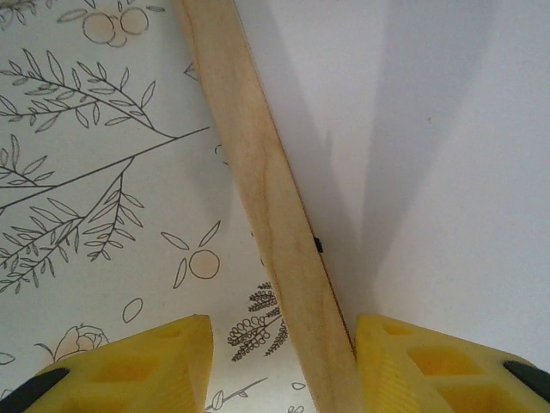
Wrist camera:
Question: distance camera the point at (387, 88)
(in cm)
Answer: Approximately 10.6 cm.

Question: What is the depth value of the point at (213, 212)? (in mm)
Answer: Approximately 102 mm.

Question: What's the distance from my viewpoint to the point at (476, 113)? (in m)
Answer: Approximately 0.108 m.

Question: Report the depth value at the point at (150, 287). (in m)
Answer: Approximately 0.101 m.

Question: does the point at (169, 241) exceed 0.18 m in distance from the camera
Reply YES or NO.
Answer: NO.

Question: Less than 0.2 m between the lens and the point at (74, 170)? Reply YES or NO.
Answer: YES.

